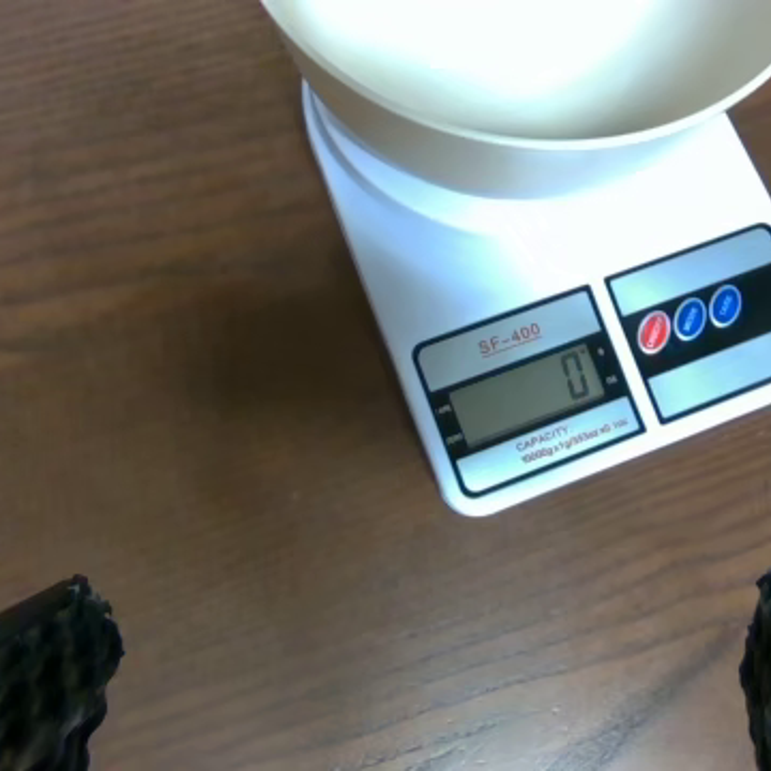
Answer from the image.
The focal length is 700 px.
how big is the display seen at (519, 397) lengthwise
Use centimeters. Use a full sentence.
Physically, the display seen at (519, 397) is about 5.1 cm in length.
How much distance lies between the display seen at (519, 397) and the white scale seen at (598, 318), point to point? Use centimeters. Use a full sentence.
The display seen at (519, 397) and the white scale seen at (598, 318) sit about 4.0 cm from each other.
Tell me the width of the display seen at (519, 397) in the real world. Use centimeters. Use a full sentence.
The width of the display seen at (519, 397) is 1.9 cm.
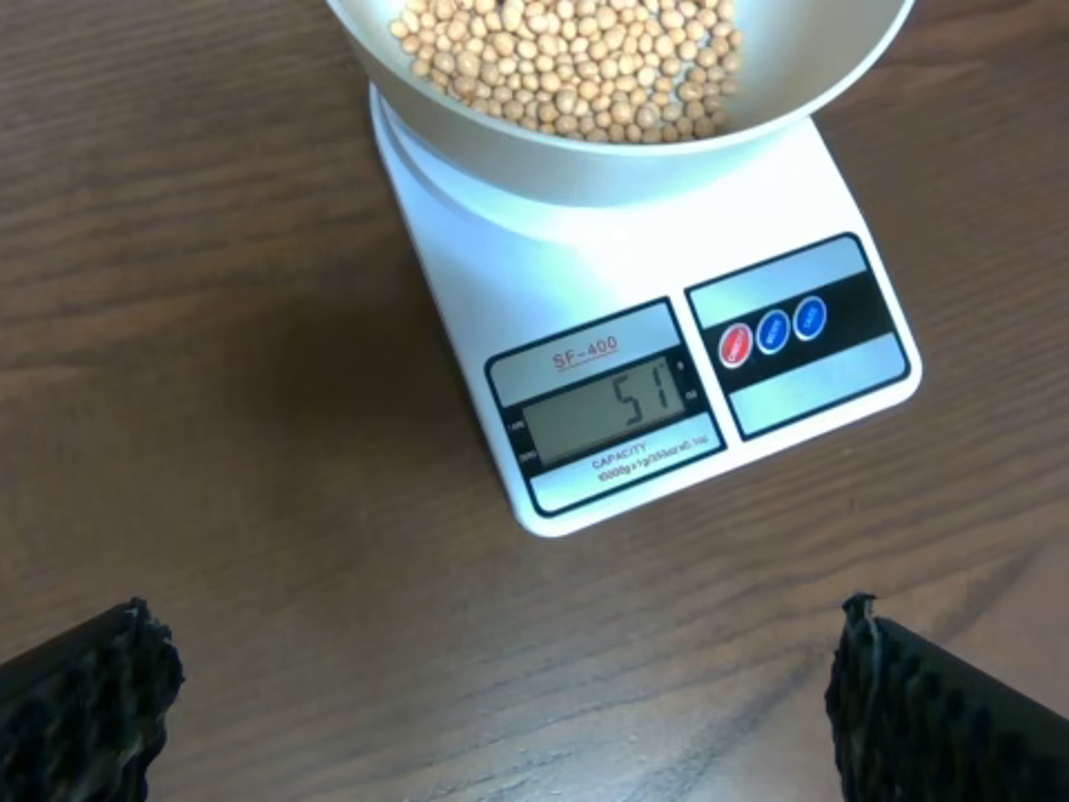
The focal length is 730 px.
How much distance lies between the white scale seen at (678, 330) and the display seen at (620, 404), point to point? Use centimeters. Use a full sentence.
The white scale seen at (678, 330) and the display seen at (620, 404) sit about 3.2 cm from each other.
